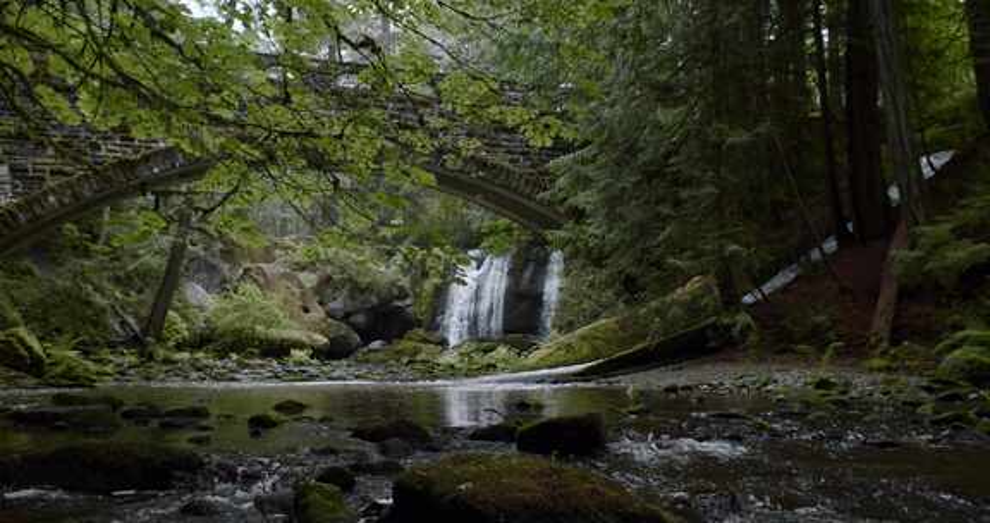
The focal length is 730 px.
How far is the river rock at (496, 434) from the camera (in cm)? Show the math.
Opposite edges: (469, 433), (516, 436)
Real size ~ 30.1 cm
Size in pixels = sqrt((516 - 469)**2 + (436 - 433)**2) = 47 px
Depth = focal length * real size / size in pixels = 730 * 30.1 / 47 = 467.5 cm
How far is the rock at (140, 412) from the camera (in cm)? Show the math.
Opposite edges: (119, 412), (161, 412)
Real size ~ 34.1 cm
Size in pixels = 161 - 119 = 42 px
Depth = focal length * real size / size in pixels = 730 * 34.1 / 42 = 592.7 cm
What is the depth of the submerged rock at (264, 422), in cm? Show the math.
Opposite edges: (246, 421), (281, 421)
Real size ~ 25.8 cm
Size in pixels = 281 - 246 = 35 px
Depth = focal length * real size / size in pixels = 730 * 25.8 / 35 = 538.1 cm
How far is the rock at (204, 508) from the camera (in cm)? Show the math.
Opposite edges: (178, 508), (230, 509)
Real size ~ 20.8 cm
Size in pixels = sqrt((230 - 178)**2 + (509 - 508)**2) = 52 px
Depth = focal length * real size / size in pixels = 730 * 20.8 / 52 = 292.0 cm
